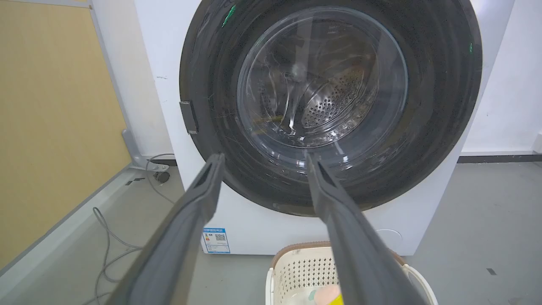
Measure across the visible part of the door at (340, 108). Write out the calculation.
Actual size: about 48.4 cm
Edges: (181, 108), (473, 108)
Apparent size = 473 - 181 = 292 px
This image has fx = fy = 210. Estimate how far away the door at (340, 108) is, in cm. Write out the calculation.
Distance from the camera = focal length * actual size / apparent size = 210 * 48.4 / 292 = 34.8 cm
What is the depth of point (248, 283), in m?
0.560
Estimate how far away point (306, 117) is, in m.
0.442
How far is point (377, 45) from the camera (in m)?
0.341
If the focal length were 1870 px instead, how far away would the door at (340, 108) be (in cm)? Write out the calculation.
Distance from the camera = focal length * actual size / apparent size = 1870 * 48.4 / 292 = 310.0 cm
